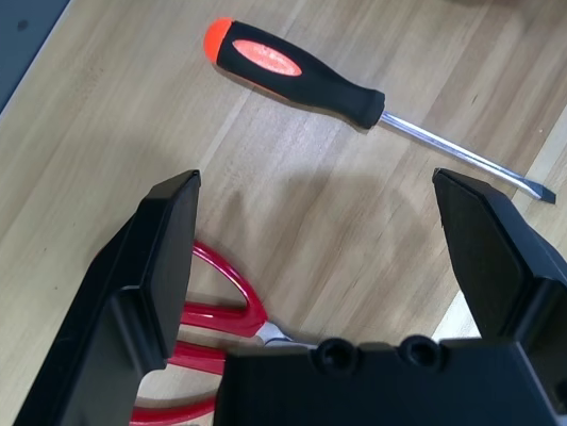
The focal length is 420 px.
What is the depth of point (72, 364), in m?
0.06
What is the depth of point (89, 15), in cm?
21.2
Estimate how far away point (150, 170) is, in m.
0.21
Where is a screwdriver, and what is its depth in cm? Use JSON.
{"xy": [251, 53], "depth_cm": 19.1}
